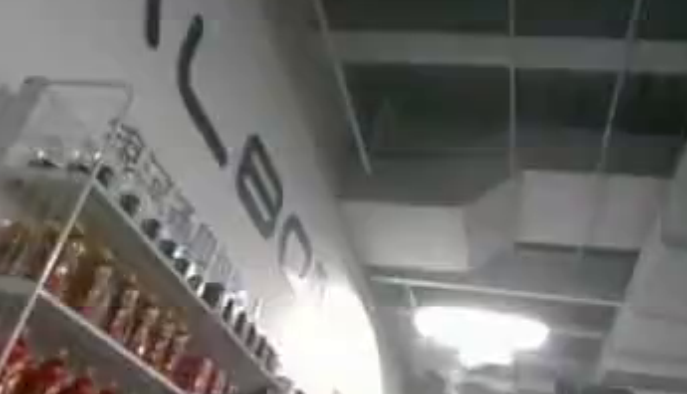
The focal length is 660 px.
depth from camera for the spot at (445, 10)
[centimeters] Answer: ~386.1 centimeters
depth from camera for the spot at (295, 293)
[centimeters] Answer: ~480.2 centimeters
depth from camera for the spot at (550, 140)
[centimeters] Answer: ~468.5 centimeters
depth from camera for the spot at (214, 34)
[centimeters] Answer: ~331.9 centimeters
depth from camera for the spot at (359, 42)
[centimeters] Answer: ~411.0 centimeters
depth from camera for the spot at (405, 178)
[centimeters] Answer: ~541.4 centimeters
